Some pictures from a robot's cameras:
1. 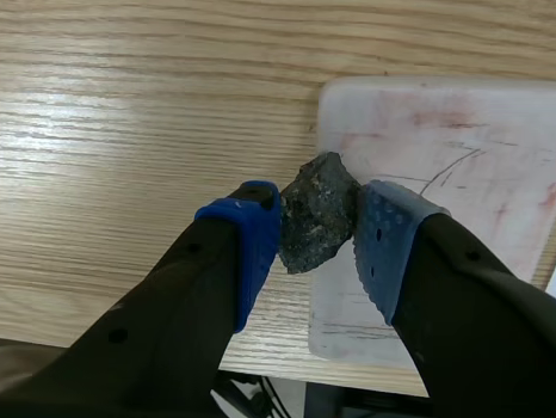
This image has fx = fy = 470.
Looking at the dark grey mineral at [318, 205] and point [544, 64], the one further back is the dark grey mineral at [318, 205].
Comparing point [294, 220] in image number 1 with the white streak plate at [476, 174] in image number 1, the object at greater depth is point [294, 220] in image number 1.
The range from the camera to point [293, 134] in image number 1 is 126 millimeters.
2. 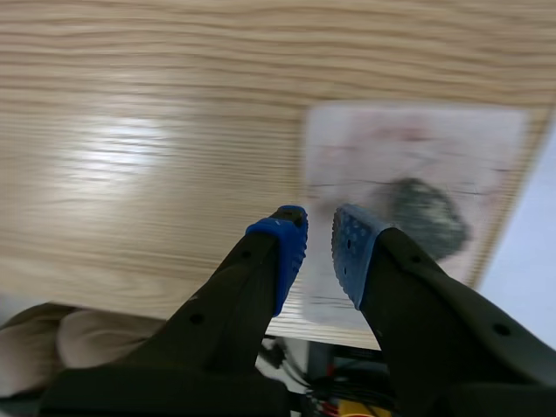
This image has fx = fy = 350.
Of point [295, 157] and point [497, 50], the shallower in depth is point [497, 50].
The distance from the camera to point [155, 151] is 127 millimeters.
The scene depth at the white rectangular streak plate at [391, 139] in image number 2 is 97 millimeters.
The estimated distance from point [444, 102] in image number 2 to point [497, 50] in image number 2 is 17 millimeters.
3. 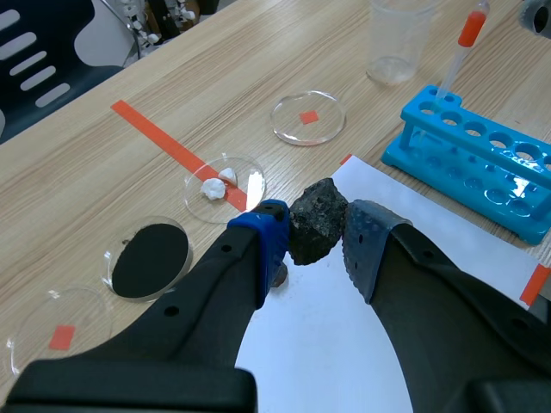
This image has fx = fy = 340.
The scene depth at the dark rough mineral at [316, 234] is 146 millimeters.
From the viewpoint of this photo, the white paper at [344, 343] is 266 millimeters away.
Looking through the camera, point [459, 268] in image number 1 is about 96 millimeters away.
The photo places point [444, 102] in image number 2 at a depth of 101 millimeters.
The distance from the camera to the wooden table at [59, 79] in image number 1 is 126 millimeters.
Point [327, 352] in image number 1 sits 157 millimeters from the camera.
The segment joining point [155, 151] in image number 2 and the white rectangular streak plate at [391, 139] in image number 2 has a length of 83 millimeters.
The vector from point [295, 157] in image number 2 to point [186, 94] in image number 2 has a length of 41 millimeters.
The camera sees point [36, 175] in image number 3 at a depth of 398 millimeters.
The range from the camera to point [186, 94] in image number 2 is 113 millimeters.
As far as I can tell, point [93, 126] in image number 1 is 133 millimeters from the camera.
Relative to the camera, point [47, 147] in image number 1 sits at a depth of 139 millimeters.
